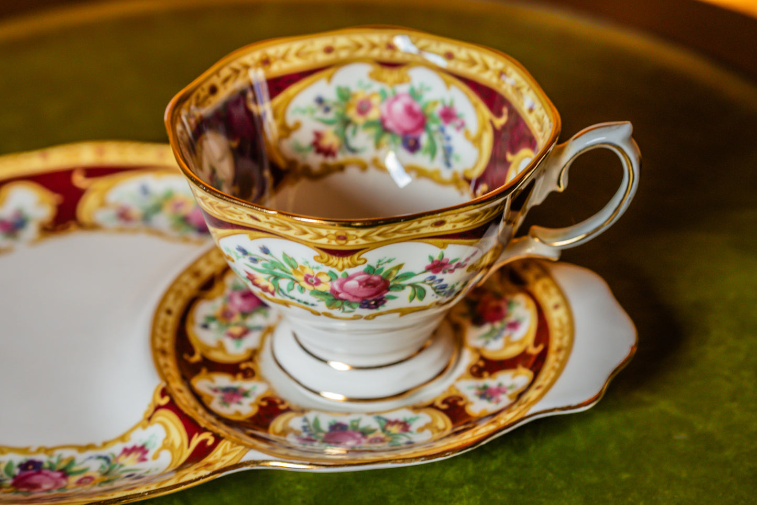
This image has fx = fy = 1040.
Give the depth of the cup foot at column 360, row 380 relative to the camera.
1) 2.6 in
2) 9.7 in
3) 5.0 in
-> 2) 9.7 in
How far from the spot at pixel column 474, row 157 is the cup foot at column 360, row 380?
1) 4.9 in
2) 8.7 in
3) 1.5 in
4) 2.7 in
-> 4) 2.7 in
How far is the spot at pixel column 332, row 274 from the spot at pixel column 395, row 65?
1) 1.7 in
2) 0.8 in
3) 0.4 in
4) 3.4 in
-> 4) 3.4 in
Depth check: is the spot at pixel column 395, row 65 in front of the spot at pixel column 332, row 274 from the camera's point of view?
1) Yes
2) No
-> 2) No
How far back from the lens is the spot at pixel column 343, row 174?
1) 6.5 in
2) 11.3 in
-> 2) 11.3 in
